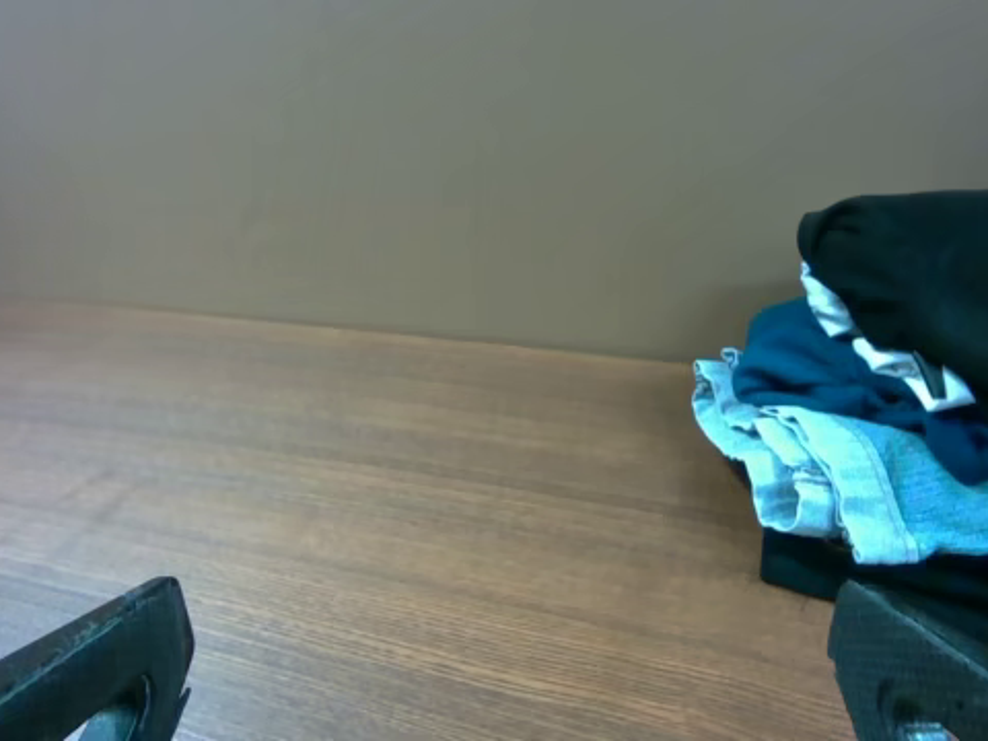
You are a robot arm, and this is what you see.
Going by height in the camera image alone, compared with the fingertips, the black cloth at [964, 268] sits higher.
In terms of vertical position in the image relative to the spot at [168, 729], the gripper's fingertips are further up.
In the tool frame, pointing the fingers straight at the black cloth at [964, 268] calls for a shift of 23.6 cm right and 2.8 cm down.
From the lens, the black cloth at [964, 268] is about 35.8 cm away.
